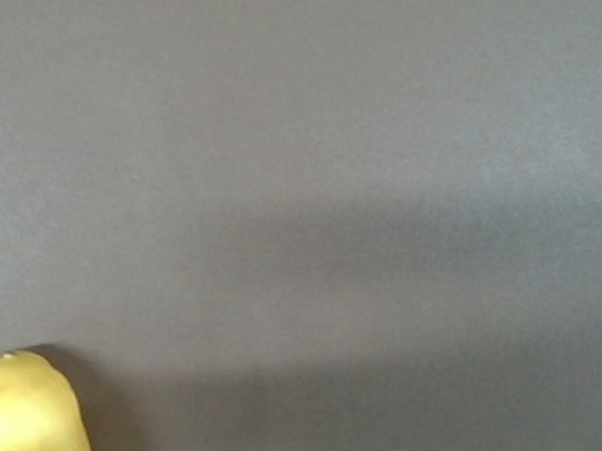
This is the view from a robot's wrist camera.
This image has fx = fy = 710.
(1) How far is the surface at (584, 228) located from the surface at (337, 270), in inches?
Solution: 3.9 in
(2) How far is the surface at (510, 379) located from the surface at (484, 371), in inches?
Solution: 0.4 in
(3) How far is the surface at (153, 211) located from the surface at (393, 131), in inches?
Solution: 3.9 in
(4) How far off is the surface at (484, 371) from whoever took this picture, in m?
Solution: 0.289 m
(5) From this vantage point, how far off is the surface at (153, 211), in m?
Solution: 0.272 m
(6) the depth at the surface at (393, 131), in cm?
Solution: 28.8 cm
